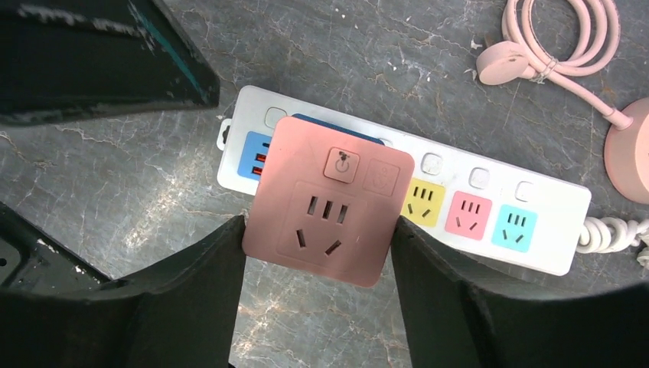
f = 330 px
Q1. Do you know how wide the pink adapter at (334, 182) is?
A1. 5.8 cm.

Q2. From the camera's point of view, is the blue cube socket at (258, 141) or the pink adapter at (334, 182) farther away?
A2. The blue cube socket.

